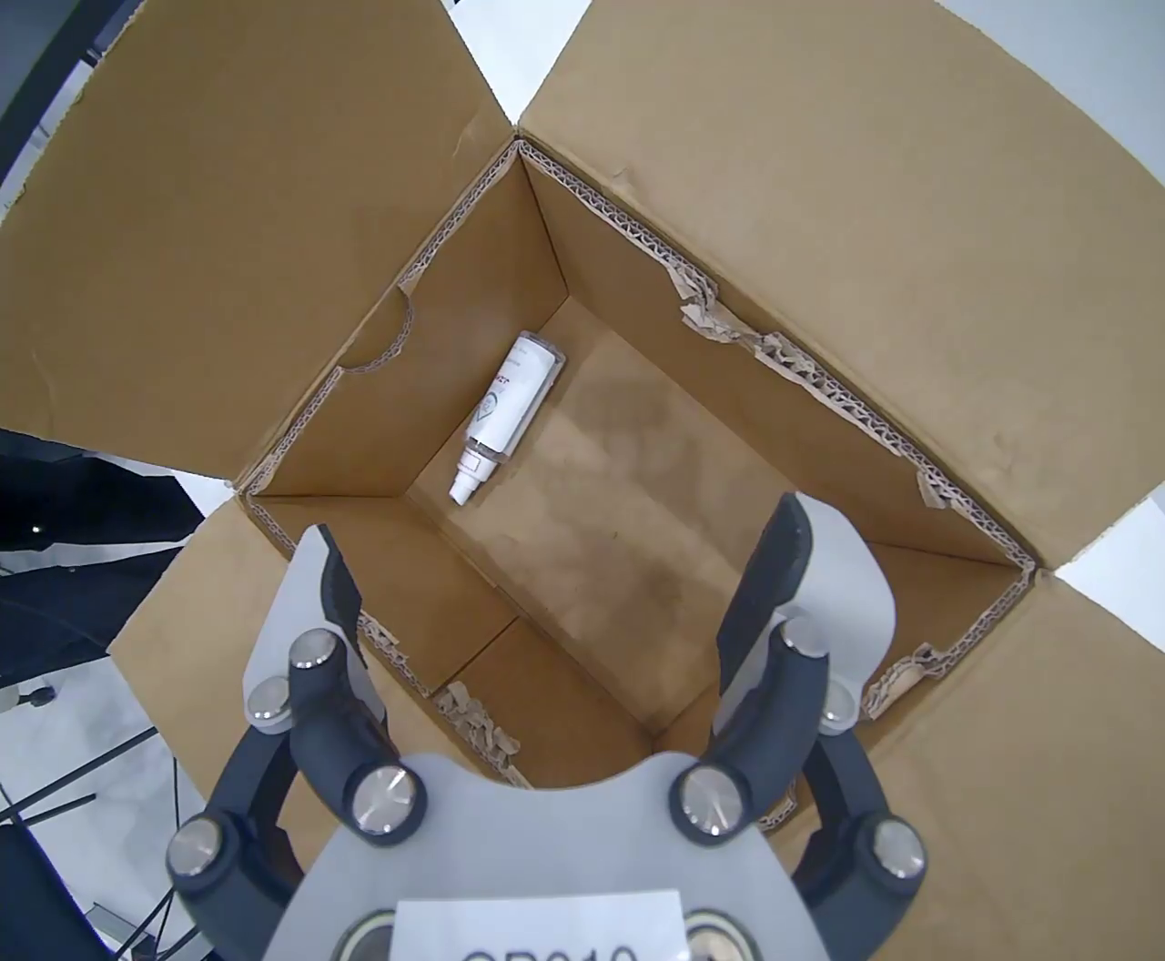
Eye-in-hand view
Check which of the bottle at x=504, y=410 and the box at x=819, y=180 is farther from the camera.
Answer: bottle
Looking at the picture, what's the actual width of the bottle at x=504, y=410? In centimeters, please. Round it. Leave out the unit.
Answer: 4
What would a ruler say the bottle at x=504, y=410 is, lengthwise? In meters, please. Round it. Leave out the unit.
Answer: 0.14
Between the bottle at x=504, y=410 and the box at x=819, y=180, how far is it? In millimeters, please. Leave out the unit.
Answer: 226
